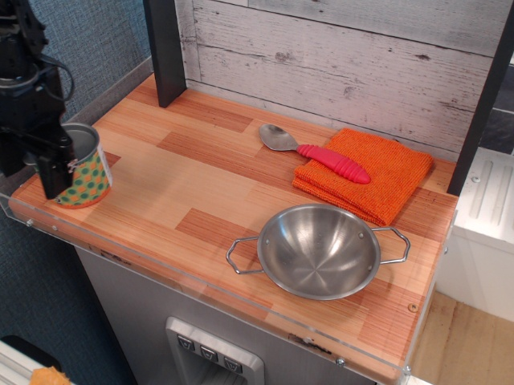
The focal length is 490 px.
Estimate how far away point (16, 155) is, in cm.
44.2
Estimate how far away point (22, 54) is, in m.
0.363
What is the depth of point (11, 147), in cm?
43.4
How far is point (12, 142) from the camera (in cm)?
41.7
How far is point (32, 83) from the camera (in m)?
0.377
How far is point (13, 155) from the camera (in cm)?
43.9
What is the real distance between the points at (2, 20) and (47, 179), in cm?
12.4
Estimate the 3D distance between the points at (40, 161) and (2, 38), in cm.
9.6
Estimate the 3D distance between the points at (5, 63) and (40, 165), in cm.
8.3
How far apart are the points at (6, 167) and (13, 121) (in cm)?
7.0
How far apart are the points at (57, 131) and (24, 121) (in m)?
0.025
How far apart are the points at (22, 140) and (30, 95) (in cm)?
4.7
